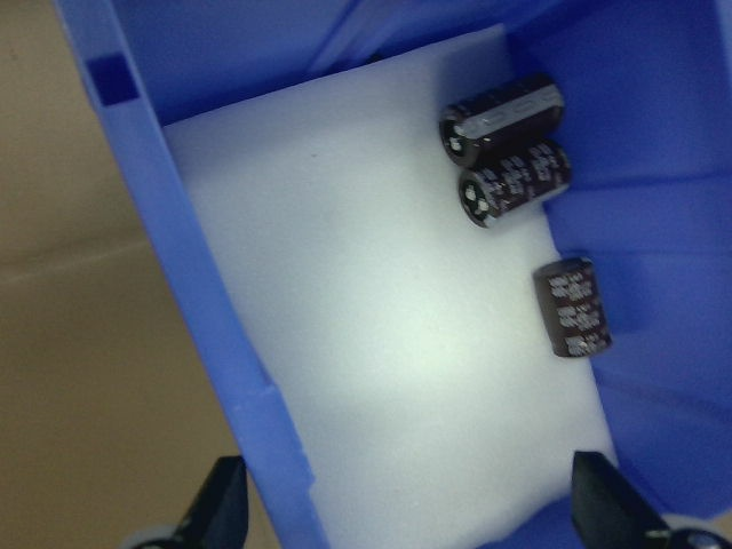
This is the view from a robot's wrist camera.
From where this photo was taken, how far away is the point at (144, 294)? A rough figure will do. Answer in a sentence. The camera is separated from the point at (144, 294) by 29 centimetres.
Out of the point at (261, 331) and the point at (597, 400), which is closer in? Answer in a sentence. Comparing the point at (261, 331) and the point at (597, 400), the smaller distance from the camera belongs to the point at (261, 331).
How far into the scene is the point at (25, 411), counting from the camera? A rough figure will do. Answer in a sentence. In camera coordinates, the point at (25, 411) has a depth of 29 centimetres.
Where along the depth axis is the point at (49, 316), counting from the camera? A rough figure will do. Answer in a sentence. The camera is separated from the point at (49, 316) by 28 centimetres.
